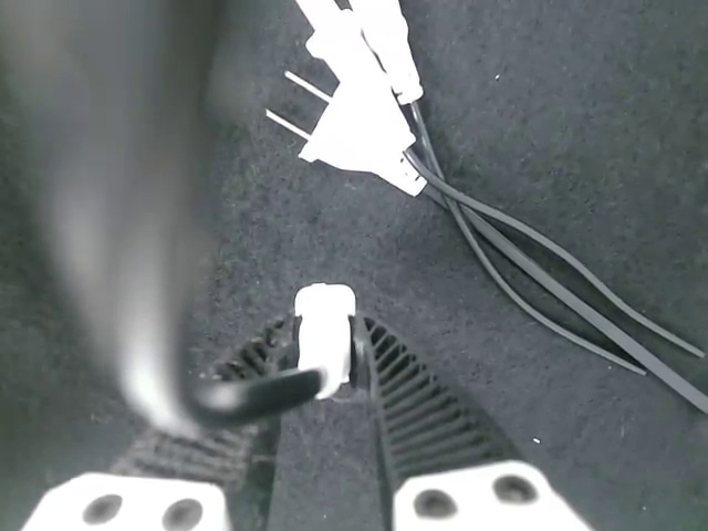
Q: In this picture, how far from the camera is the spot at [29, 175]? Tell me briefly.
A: From the lens, the spot at [29, 175] is about 6.4 inches away.
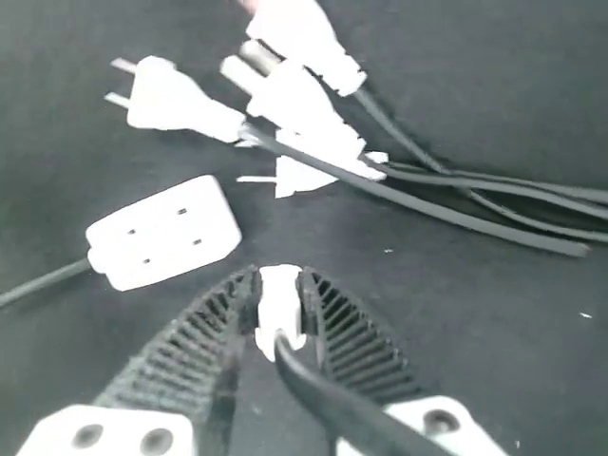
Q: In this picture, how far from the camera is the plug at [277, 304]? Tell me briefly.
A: From the lens, the plug at [277, 304] is about 4.7 inches away.
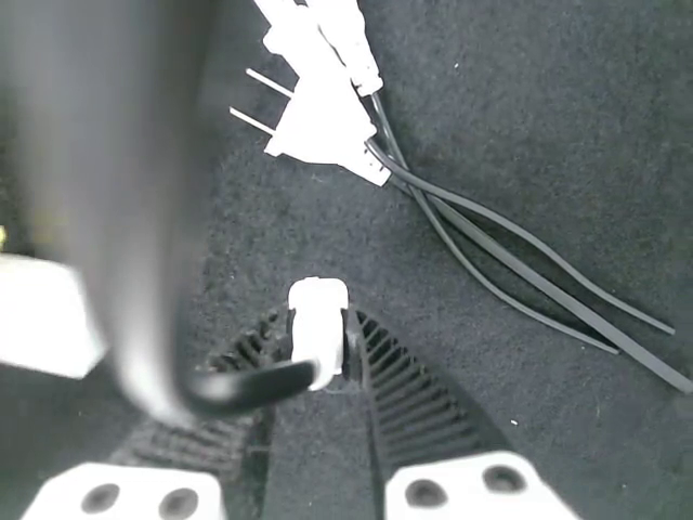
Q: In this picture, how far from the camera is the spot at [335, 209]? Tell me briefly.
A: From the lens, the spot at [335, 209] is about 6.5 inches away.
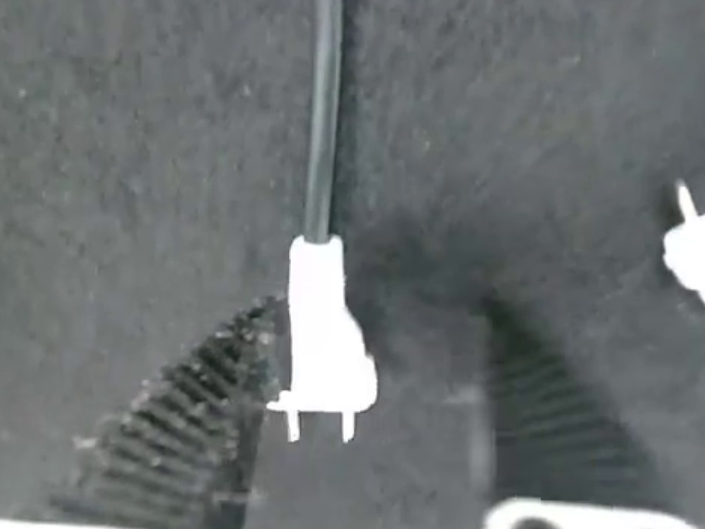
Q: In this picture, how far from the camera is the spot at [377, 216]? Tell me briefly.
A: From the lens, the spot at [377, 216] is about 5.5 inches away.
